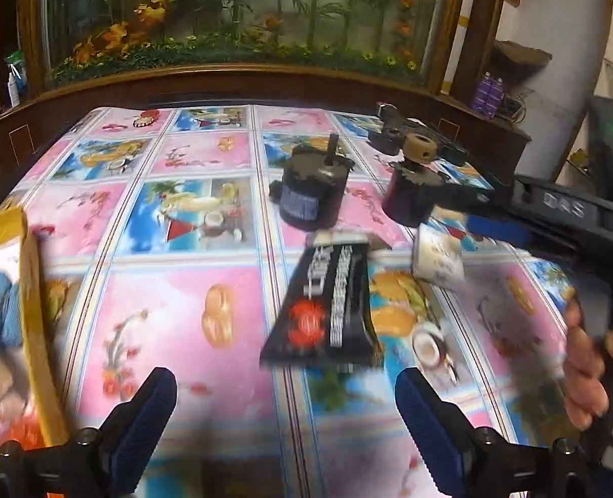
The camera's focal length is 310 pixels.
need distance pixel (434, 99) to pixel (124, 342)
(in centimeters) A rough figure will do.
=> 151 cm
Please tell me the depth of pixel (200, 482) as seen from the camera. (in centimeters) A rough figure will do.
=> 12 cm
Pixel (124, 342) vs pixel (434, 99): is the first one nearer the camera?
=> yes
